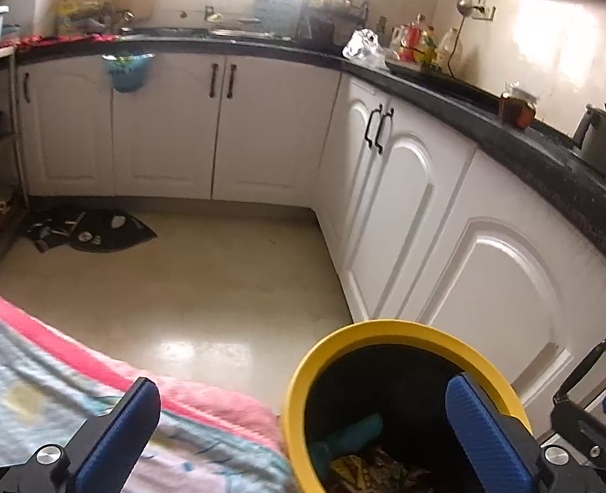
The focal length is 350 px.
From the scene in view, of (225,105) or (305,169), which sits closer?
(225,105)

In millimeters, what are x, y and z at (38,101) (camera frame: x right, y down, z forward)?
(-996, -593, 986)

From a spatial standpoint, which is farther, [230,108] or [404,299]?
[230,108]

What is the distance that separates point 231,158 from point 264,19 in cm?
76.4

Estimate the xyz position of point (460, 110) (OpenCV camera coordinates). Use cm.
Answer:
(24.9, -22.2, 49.5)

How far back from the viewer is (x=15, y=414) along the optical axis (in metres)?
0.157

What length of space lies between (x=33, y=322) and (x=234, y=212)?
123.8 centimetres

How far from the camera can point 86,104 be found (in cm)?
105.3

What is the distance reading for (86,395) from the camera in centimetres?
18.8

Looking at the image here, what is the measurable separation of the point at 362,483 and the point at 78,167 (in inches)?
55.83

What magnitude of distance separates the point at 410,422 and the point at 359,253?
23.52 inches

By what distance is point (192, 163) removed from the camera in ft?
4.229

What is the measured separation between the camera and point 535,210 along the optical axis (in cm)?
38.1

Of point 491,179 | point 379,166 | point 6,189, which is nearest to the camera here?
point 491,179

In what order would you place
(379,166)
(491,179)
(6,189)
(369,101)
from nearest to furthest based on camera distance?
(491,179) → (379,166) → (369,101) → (6,189)

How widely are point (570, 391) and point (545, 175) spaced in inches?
9.73

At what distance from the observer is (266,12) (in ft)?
4.625

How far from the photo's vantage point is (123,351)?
84.2 cm

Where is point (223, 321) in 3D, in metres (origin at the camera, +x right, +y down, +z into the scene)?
(-0.237, 0.219, 1.014)

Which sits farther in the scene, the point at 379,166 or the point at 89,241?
the point at 89,241

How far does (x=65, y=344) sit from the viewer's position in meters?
0.222

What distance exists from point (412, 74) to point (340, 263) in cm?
61.1

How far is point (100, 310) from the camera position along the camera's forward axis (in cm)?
93.1
